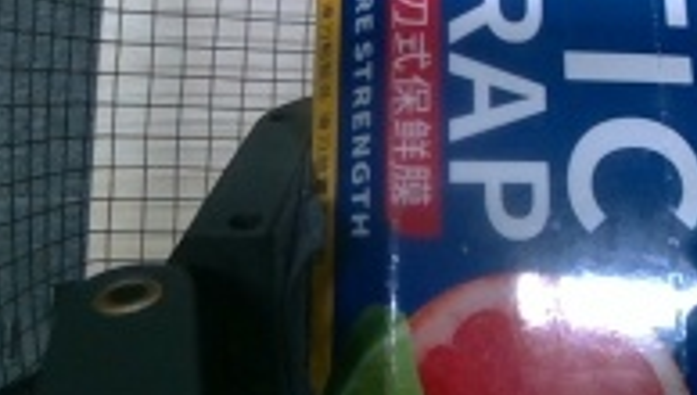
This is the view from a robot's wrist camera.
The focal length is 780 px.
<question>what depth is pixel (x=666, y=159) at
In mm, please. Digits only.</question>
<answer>78</answer>
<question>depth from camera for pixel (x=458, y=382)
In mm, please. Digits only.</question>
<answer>73</answer>
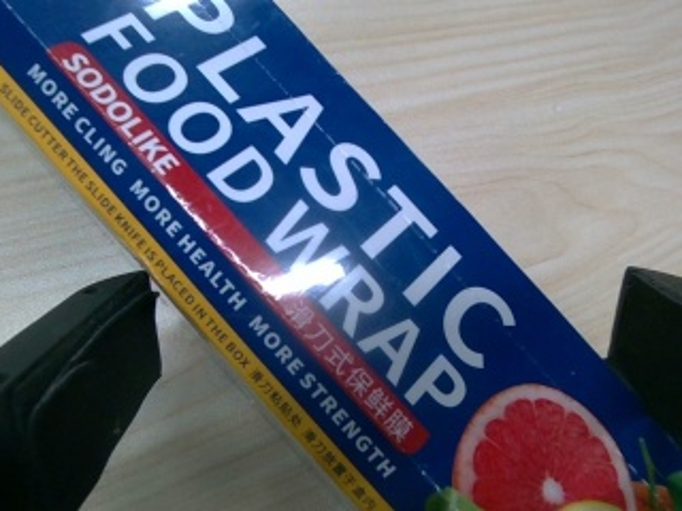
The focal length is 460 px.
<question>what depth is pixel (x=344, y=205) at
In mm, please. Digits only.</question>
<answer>78</answer>
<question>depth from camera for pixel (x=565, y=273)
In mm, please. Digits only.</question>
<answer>149</answer>
